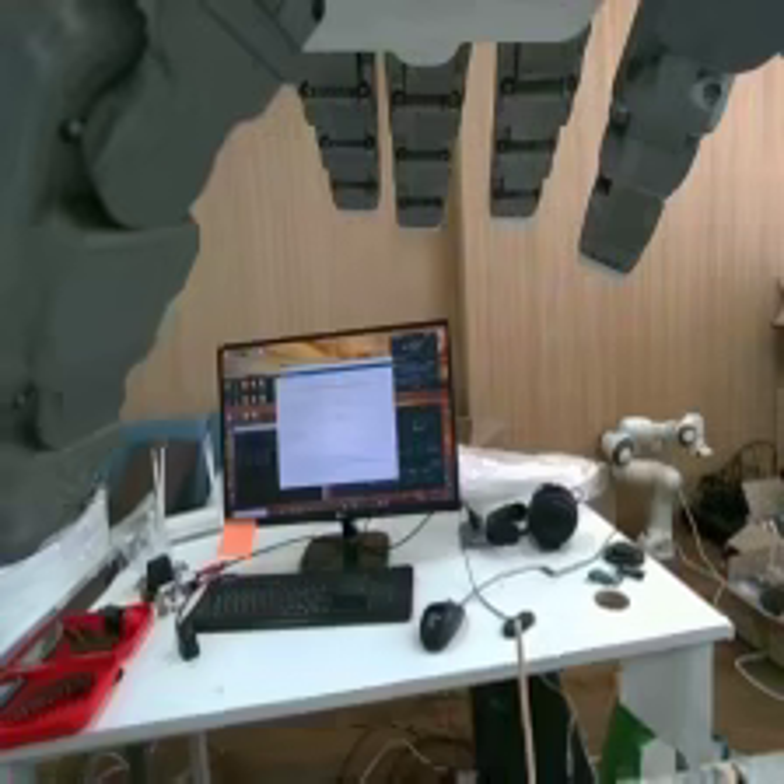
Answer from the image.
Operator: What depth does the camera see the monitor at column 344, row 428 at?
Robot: From where the picture was taken, the monitor at column 344, row 428 is about 108.5 cm away.
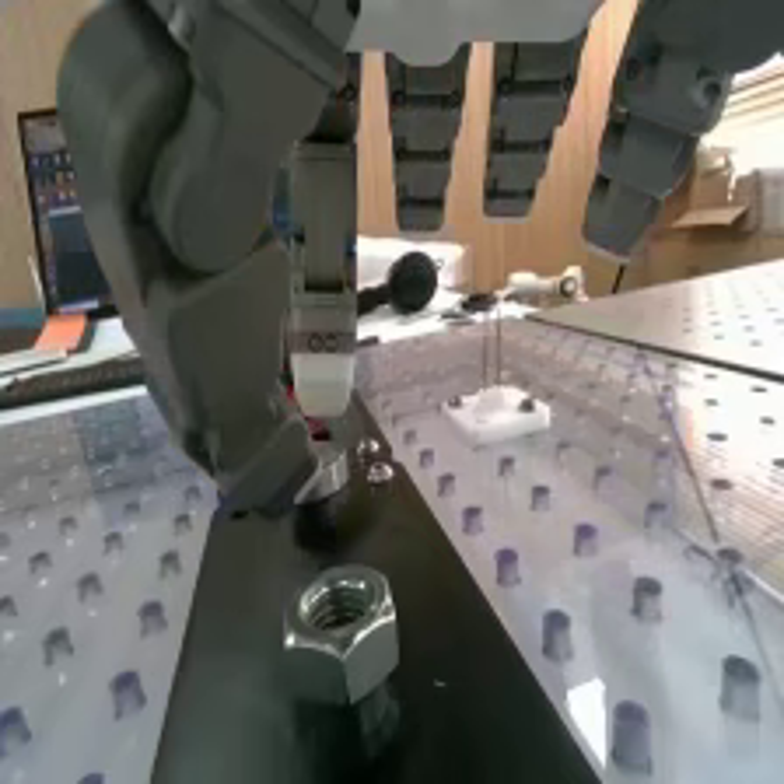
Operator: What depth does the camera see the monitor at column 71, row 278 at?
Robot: From where the picture was taken, the monitor at column 71, row 278 is about 95.7 cm away.
